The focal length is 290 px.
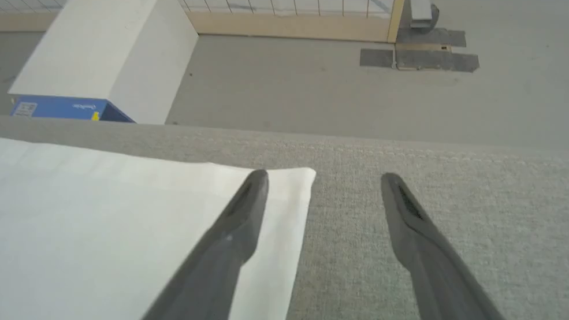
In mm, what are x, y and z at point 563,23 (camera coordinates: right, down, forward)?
(655, -321, 577)

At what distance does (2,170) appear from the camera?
19.0cm

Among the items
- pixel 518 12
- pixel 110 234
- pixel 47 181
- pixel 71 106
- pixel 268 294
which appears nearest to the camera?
pixel 268 294

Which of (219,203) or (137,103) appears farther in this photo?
(137,103)

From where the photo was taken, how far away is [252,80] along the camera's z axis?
66.1 centimetres

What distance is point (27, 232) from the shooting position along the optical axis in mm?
163

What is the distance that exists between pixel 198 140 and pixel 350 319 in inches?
5.61

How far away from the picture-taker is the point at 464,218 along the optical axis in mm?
134

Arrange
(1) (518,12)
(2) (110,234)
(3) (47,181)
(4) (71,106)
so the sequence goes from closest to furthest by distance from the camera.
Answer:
(2) (110,234) → (3) (47,181) → (4) (71,106) → (1) (518,12)

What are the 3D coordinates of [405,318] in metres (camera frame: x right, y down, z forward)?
(0.051, 0.067, 0.116)

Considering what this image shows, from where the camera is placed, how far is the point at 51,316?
0.455ft

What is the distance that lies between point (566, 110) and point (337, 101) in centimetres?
46.1

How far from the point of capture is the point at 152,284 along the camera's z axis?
139mm

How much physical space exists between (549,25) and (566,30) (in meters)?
0.041

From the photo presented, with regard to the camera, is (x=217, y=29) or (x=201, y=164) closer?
(x=201, y=164)

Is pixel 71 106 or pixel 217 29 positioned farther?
pixel 217 29

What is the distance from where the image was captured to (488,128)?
20.19 inches

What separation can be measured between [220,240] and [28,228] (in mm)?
149

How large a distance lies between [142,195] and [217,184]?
0.136ft

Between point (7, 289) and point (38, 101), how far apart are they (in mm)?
526

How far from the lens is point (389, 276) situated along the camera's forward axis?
0.125 meters

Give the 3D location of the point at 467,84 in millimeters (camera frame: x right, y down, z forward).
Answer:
(388, -161, 560)

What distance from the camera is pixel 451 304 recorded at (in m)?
0.059
